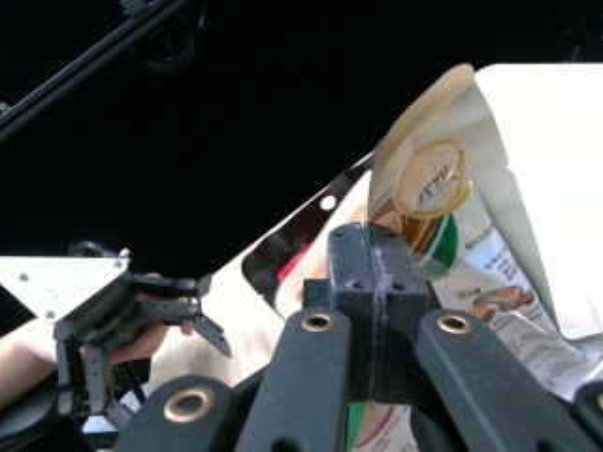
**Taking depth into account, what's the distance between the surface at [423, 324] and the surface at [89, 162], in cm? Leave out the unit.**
109.7

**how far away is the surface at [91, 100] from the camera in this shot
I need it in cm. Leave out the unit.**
96.1

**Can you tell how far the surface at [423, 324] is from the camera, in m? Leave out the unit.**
0.071

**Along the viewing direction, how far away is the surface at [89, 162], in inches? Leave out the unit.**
39.9

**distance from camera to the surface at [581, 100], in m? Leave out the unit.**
0.384

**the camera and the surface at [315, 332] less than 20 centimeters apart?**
yes

